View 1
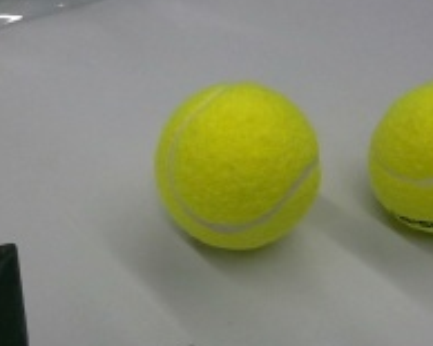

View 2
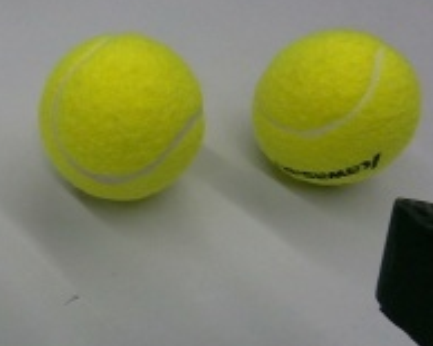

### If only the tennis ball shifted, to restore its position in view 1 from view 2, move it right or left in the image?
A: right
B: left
A

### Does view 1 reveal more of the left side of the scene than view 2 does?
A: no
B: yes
B

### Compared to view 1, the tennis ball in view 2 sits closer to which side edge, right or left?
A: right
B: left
B

